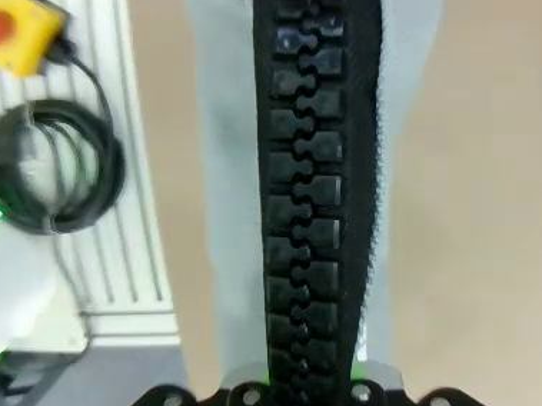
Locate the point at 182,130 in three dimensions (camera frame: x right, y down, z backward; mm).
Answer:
(-67, -54, -386)

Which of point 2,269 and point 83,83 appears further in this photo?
point 83,83

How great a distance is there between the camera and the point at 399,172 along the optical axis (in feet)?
1.262

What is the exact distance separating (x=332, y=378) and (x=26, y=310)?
1.721ft

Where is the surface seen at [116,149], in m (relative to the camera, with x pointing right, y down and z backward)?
(-0.162, -0.055, -0.527)

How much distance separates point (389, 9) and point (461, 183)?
1.022ft

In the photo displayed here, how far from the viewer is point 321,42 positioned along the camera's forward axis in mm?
90

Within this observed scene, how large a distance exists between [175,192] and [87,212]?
6.42 inches

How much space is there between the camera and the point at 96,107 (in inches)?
20.73

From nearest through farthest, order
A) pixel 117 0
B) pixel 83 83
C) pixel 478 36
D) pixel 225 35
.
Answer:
pixel 225 35
pixel 478 36
pixel 117 0
pixel 83 83

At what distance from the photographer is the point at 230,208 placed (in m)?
0.135

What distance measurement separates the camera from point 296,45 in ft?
0.296

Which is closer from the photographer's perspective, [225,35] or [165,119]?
[225,35]

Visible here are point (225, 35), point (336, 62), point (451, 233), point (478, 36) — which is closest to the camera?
point (336, 62)

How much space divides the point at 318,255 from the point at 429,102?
11.89 inches

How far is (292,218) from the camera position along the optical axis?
95 millimetres

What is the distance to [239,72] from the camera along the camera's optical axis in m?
0.126

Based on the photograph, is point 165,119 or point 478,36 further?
point 165,119

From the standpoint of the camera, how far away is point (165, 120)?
0.385m

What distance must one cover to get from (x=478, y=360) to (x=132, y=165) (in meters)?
0.393

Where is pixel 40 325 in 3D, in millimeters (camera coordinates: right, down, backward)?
(-283, 149, -585)

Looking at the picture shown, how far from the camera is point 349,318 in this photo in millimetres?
98

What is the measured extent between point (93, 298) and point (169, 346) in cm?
10.7
